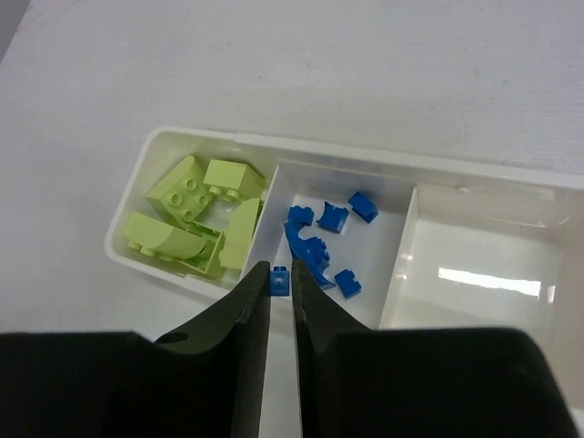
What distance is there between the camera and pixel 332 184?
0.236 meters

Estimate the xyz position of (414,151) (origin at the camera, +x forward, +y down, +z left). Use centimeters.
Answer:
(24.6, -4.8, -8.3)

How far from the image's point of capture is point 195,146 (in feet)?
0.840

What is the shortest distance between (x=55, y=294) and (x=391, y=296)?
30.3 cm

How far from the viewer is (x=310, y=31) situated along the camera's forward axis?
309 millimetres

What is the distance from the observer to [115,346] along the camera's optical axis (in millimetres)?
33

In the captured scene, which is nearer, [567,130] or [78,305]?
[567,130]

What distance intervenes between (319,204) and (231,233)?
65 mm

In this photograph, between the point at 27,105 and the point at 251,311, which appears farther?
the point at 27,105

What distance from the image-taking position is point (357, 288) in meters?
0.221

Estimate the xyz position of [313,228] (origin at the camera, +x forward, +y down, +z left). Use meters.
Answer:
(0.250, 0.005, -0.014)

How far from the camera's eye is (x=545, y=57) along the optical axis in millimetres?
233

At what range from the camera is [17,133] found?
0.426 metres

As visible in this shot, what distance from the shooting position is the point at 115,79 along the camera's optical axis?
1.274 ft

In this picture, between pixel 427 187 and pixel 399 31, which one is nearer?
pixel 427 187

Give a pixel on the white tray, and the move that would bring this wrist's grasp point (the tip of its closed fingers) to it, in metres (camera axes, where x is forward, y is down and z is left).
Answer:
(399,261), offset (0.049, 0.003, -0.063)

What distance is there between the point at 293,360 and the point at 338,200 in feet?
0.364

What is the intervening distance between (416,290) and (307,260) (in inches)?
2.68
